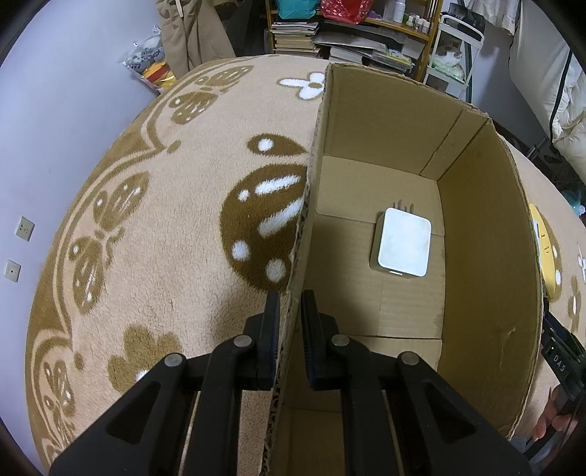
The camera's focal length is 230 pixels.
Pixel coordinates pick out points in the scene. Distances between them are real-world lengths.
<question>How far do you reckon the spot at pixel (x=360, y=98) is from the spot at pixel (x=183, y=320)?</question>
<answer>22.9 centimeters.</answer>
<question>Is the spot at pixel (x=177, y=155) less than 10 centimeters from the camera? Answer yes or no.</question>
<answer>No.</answer>
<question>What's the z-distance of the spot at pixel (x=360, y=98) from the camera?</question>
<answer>14.1 centimeters.</answer>
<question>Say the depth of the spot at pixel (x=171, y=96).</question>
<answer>31.8 centimeters.</answer>
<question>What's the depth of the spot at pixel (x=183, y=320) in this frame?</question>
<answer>16.9 centimeters.</answer>
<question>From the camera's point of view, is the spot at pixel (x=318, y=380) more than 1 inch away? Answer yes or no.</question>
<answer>Yes.</answer>
